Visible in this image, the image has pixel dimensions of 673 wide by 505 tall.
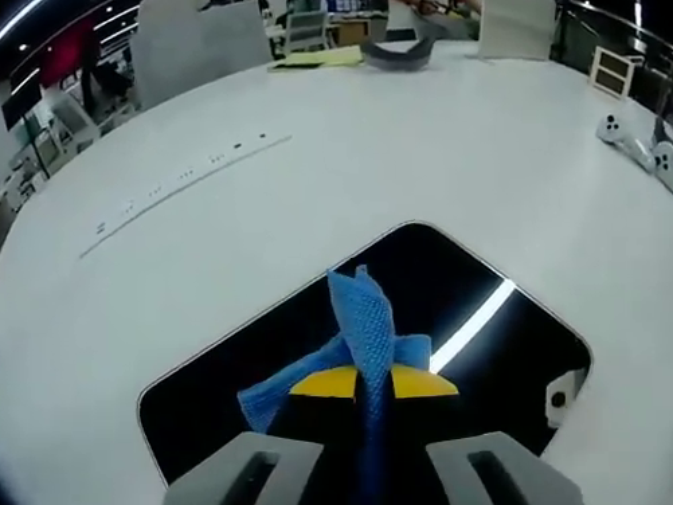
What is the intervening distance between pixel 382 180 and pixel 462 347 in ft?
0.516

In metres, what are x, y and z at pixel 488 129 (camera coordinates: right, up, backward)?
(0.189, 0.156, -0.297)

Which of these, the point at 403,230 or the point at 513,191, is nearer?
the point at 403,230

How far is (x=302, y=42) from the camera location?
2.353 meters

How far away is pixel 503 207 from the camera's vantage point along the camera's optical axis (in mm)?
201

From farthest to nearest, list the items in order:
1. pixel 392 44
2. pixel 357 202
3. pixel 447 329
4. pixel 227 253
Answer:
pixel 392 44, pixel 357 202, pixel 227 253, pixel 447 329

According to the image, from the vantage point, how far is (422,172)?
0.792 ft

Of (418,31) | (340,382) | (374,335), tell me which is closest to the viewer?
(340,382)

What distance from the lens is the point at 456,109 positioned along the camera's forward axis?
34.5cm

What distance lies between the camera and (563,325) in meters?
0.124

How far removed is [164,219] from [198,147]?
0.155 meters

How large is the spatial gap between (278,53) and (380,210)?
11.556ft

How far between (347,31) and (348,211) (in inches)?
187.49

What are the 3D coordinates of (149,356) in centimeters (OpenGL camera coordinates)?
(-12.5, -6.8, -14.8)

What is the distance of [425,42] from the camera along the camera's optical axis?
48.8 centimetres

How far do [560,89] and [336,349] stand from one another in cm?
84.4

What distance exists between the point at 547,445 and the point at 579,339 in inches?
2.66

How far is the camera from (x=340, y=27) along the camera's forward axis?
3.449 metres

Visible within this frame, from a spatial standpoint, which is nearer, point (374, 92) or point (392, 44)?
point (374, 92)

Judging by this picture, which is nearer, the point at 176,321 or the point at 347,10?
the point at 176,321

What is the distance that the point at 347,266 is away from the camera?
0.569 feet

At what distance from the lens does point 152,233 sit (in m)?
0.230

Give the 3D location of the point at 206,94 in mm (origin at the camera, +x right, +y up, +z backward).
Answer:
(-335, 383, -573)
